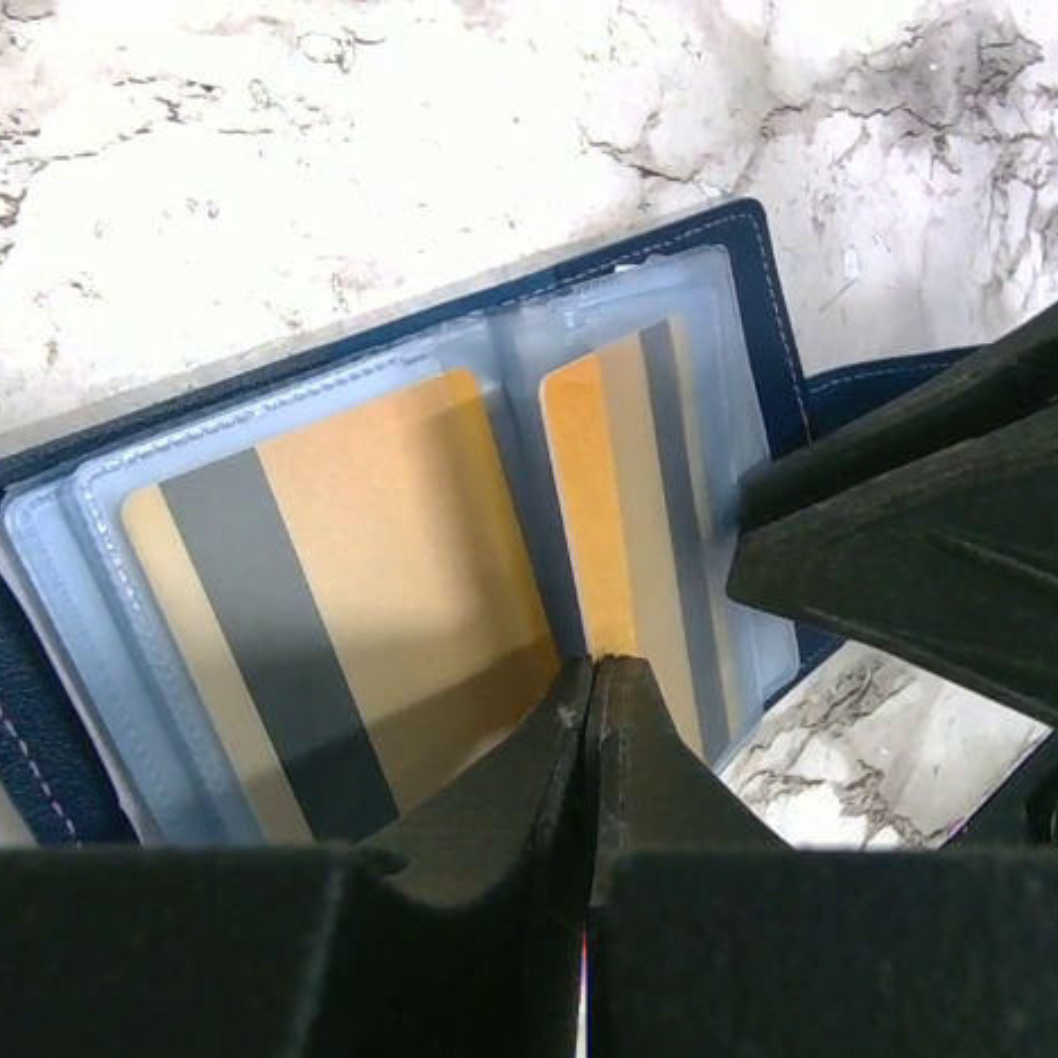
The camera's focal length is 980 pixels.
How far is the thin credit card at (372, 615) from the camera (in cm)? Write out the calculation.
True span ≈ 5.3 cm
Endpoints: (195, 685), (526, 555)
Apparent span = √((526 − 195)² + (685 − 555)²) = 356 px
Depth = focal length × true span ÷ apparent span = 980 × 5.3 ÷ 356 = 14.6 cm
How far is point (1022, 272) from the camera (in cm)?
28.7
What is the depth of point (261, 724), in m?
0.13
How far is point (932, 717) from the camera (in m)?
0.27
